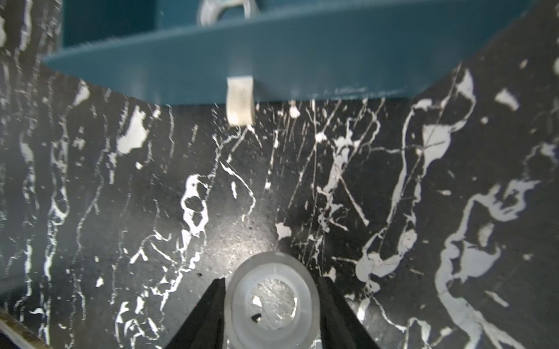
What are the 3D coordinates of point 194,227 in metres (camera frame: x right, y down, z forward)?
(-0.059, 0.037, 0.151)

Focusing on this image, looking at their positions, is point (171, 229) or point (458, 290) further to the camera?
point (171, 229)

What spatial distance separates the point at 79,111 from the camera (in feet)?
0.61

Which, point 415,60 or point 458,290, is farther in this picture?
point 458,290

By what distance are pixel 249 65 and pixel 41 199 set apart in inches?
10.44

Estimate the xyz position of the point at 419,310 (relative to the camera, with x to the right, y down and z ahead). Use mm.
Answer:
(84, 70, 111)

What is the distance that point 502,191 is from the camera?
100mm

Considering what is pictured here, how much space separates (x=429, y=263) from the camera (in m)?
0.11

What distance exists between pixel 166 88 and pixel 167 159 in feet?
0.19

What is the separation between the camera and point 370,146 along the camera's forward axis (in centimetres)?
11.7

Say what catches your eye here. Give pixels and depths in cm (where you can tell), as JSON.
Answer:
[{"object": "table", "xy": [151, 181], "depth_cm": 16.3}, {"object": "clear tape roll", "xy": [272, 266]}, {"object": "open bottom drawer", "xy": [302, 82], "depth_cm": 10.1}]

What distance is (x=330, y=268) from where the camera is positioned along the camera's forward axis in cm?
12.4

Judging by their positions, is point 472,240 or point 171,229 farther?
point 171,229

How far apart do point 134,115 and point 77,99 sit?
7.5 centimetres

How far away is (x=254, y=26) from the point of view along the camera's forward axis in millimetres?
64

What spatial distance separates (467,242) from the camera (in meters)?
0.10

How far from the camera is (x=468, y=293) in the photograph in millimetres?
104

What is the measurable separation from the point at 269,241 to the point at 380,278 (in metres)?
0.07
